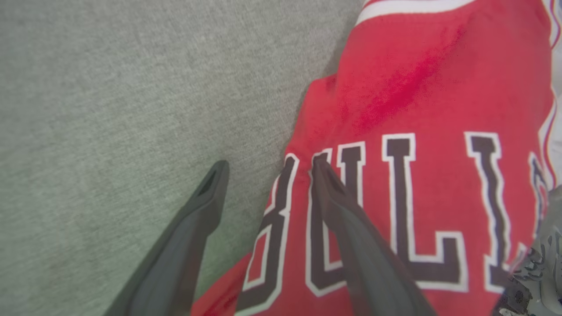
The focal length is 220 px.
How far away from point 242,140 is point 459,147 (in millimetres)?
96

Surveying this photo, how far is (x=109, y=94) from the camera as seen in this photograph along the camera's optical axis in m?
0.10

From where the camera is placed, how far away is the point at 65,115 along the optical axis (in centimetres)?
9.8

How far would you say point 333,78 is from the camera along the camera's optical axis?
111 millimetres

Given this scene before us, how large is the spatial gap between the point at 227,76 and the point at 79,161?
8.1 centimetres

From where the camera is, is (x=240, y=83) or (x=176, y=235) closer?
(x=176, y=235)

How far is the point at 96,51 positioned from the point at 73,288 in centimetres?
11.4

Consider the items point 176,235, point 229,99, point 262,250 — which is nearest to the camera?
point 176,235

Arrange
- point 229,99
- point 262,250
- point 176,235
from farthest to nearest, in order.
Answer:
point 229,99, point 262,250, point 176,235

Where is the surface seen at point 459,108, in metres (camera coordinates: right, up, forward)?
(0.077, 0.018, 0.089)

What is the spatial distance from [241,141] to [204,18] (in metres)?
0.07

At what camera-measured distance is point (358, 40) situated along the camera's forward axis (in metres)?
0.10

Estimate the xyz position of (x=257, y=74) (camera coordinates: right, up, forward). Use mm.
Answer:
(-12, 41, 115)

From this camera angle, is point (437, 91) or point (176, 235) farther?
point (437, 91)

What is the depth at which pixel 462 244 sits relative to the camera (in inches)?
2.90

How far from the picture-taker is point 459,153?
3.33 inches

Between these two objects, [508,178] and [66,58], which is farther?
[66,58]

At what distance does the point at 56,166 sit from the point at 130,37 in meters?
0.07

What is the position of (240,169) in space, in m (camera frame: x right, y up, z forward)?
(-0.020, -0.009, 0.109)

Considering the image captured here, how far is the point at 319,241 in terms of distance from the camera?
0.09 metres

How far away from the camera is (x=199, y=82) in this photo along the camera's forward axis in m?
0.11

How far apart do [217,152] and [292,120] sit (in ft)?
0.14

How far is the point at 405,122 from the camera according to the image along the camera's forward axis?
3.66 inches
